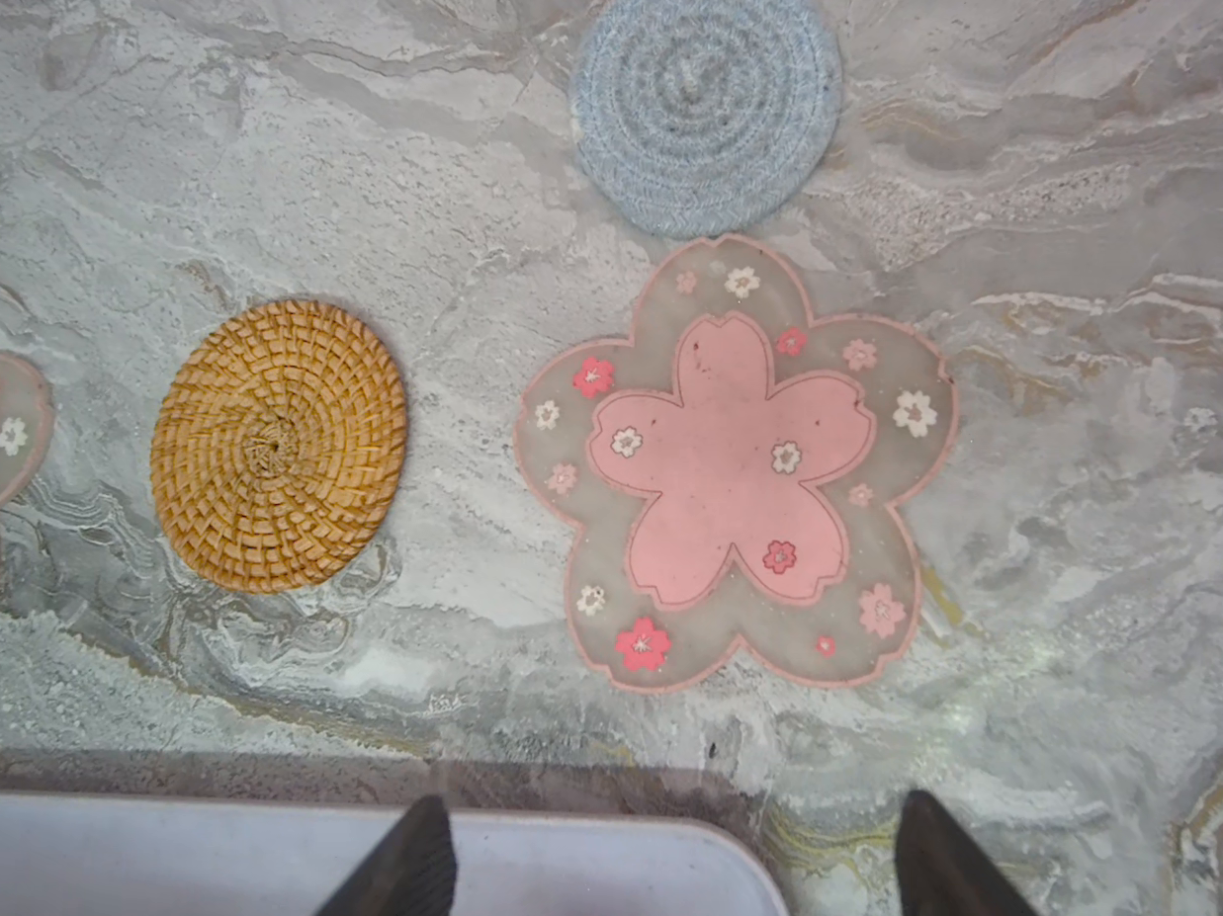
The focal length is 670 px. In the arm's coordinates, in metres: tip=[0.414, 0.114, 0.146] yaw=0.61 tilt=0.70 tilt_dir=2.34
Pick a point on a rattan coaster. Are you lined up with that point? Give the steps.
Rattan coaster: pixel (278, 448)
Spot straight below the gripper: (721, 713)
Offset right in the picture: about -0.171 m
Offset up in the picture: about 0.088 m
Picture right, in the arm's axes = (cos(yaw), sin(yaw)) = (cos(0.61), sin(0.61)) = (0.820, 0.573)
Picture up, in the arm's axes = (-sin(yaw), cos(yaw)) = (-0.573, 0.820)
Move = offset right * picture right + offset up * picture up = -0.171 * (0.820, 0.573) + 0.088 * (-0.573, 0.820) = (-0.191, -0.026) m
Goal = tip + move = (0.414, 0.114) + (-0.191, -0.026) = (0.223, 0.088) m
Length of the move = sqrt((-0.191)^2 + (-0.026)^2) = 0.193 m
Lined up (within 0.02 m)? 0.193 >= 0.02, so no
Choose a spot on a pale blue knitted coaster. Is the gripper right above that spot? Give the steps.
Pale blue knitted coaster: pixel (706, 81)
Spot straight below the gripper: (721, 713)
Offset right in the picture: about -0.003 m
Offset up in the picture: about 0.219 m
Picture right, in the arm's axes = (cos(yaw), sin(yaw)) = (cos(0.61), sin(0.61)) = (0.820, 0.573)
Picture up, in the arm's axes = (-sin(yaw), cos(yaw)) = (-0.573, 0.820)
Move = offset right * picture right + offset up * picture up = -0.003 * (0.820, 0.573) + 0.219 * (-0.573, 0.820) = (-0.128, 0.178) m
Goal = tip + move = (0.414, 0.114) + (-0.128, 0.178) = (0.286, 0.292) m
Length of the move = sqrt((-0.128)^2 + 0.178^2) = 0.219 m
Lined up (within 0.02 m)? 0.219 >= 0.02, so no
